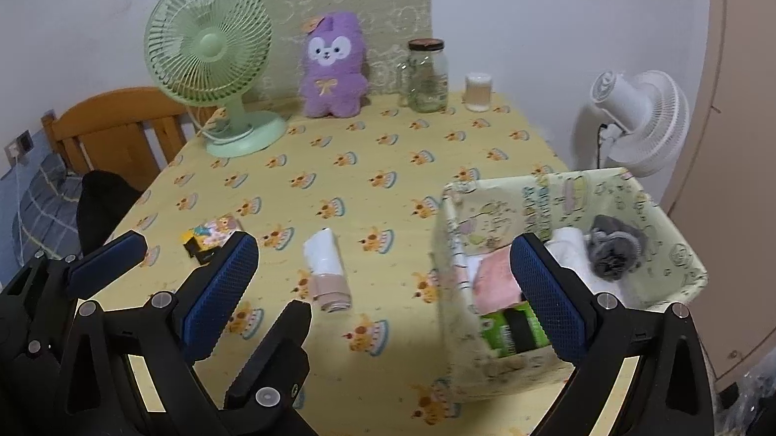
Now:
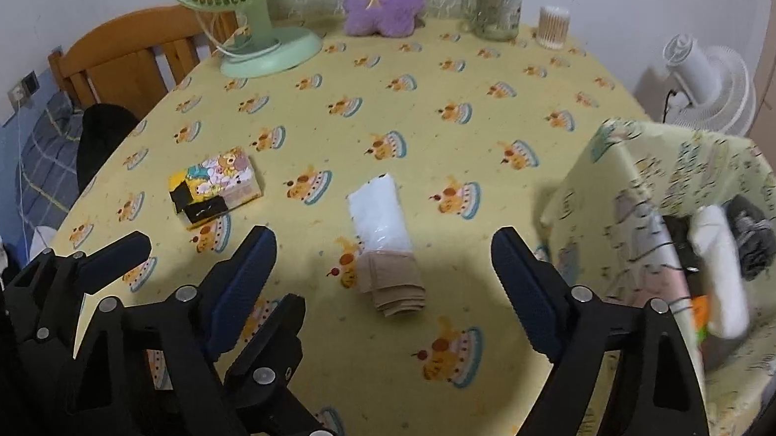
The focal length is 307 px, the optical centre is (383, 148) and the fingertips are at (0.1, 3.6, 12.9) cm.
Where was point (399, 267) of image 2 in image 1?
[333, 283]
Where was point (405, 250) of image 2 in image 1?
[338, 273]
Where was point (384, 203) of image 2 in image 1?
[325, 246]
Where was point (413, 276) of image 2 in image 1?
[342, 288]
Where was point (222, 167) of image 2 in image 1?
[219, 227]
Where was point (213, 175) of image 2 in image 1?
[213, 232]
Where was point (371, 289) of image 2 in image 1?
[316, 296]
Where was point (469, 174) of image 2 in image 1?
[387, 224]
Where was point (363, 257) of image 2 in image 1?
[312, 279]
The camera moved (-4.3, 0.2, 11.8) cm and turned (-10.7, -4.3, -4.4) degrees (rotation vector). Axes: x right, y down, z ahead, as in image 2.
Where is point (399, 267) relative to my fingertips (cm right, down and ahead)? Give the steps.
Same point in image 1: (333, 283)
Lens distortion: too large to triangulate
Estimated depth ≈ 16.7 cm
Right of the camera ≈ 0.9 cm
Down from the camera ≈ 6.9 cm
From the fingertips = (right, down, depth) - fingertips = (0.9, 6.9, 16.7) - (0.1, 3.6, 12.9) = (0.8, 3.3, 3.8) cm
If I closed now, would that point be between the fingertips? no
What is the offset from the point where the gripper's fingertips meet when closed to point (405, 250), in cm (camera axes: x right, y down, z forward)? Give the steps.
Same point in image 1: (338, 273)
Lens distortion: too large to triangulate
Estimated depth ≈ 17.9 cm
Right of the camera ≈ 1.4 cm
Down from the camera ≈ 6.2 cm
From the fingertips = (right, down, depth) - fingertips = (1.4, 6.2, 17.9) - (0.1, 3.6, 12.9) = (1.3, 2.6, 5.0) cm
If I closed now, would that point be between the fingertips? no
